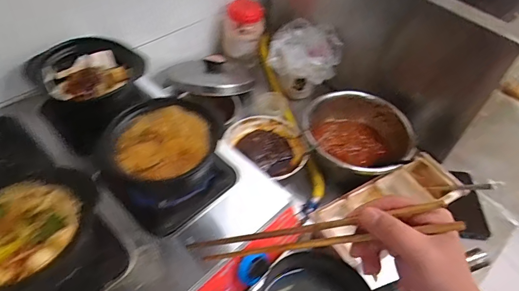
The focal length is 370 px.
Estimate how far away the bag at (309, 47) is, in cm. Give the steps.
Opposite edges: (271, 41), (340, 61)
Real size ≈ 17.7 cm
Size in the image = √((340 - 271)² + (61 - 41)²) = 72 px
Depth = focal length × real size / size in the image = 370 × 17.7 / 72 = 91.0 cm
